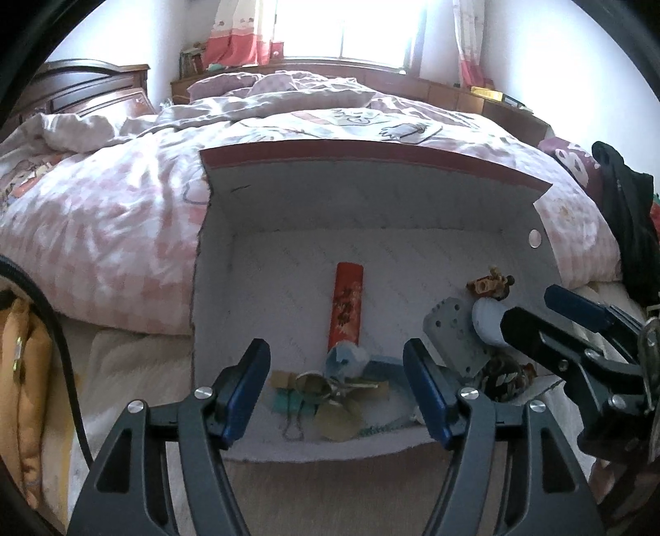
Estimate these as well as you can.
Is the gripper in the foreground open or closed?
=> It is open.
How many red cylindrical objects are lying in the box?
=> There is one red cylindrical object in the box.
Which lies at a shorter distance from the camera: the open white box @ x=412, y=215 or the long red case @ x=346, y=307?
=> The long red case.
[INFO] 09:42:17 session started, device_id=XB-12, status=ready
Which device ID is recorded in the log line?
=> The device ID recorded in the log line is XB-12.
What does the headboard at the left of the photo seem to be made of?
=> The headboard seems to be made of dark wood.
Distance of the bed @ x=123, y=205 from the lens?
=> 18.1 centimetres.
